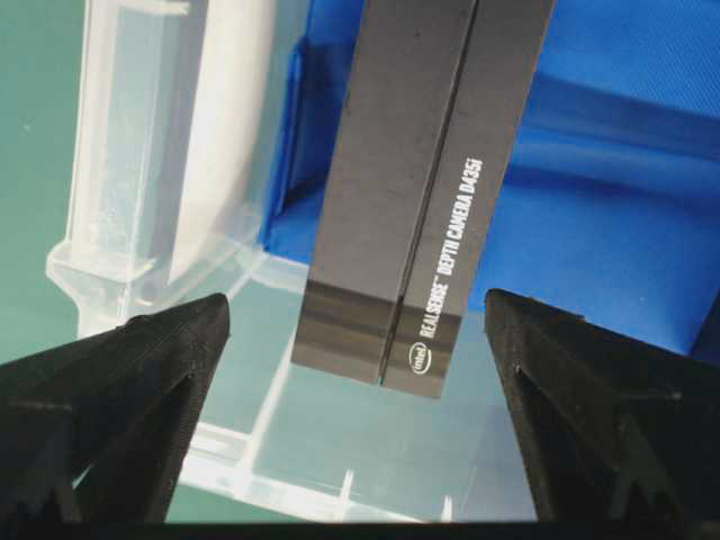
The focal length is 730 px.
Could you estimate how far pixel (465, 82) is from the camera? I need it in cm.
21.0 cm

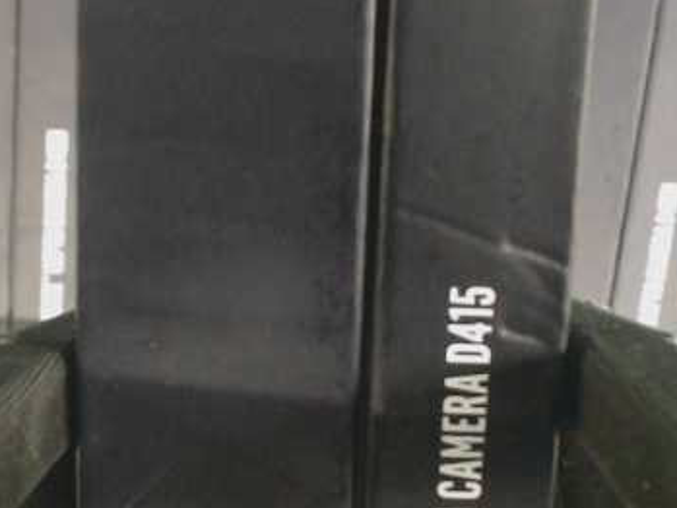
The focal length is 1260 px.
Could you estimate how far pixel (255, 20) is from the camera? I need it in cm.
11.0 cm

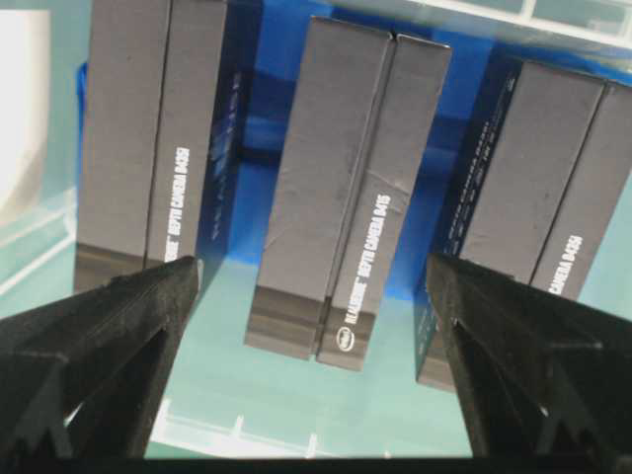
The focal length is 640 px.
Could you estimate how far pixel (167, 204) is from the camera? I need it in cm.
26.9 cm

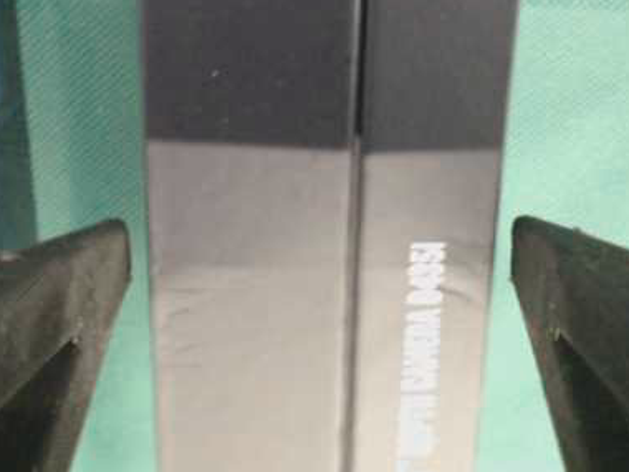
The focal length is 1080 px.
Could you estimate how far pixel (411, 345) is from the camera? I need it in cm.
16.8 cm

